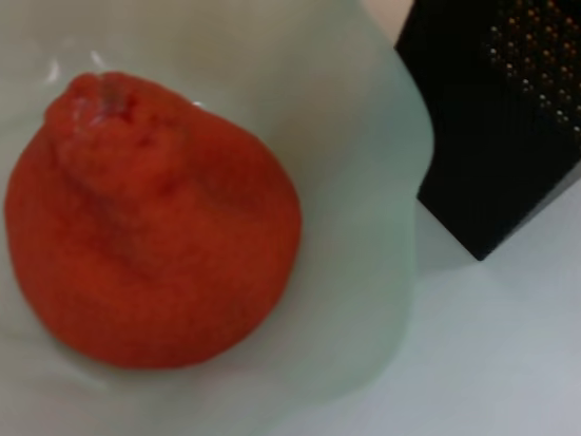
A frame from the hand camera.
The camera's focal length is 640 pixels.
* **the orange width across (metres):** 0.083
* **distance from the fruit plate at (347,127) to the orange at (148,222) (metres):** 0.080
* **depth of the orange (metres):** 0.161
* **the fruit plate depth (metres):** 0.211
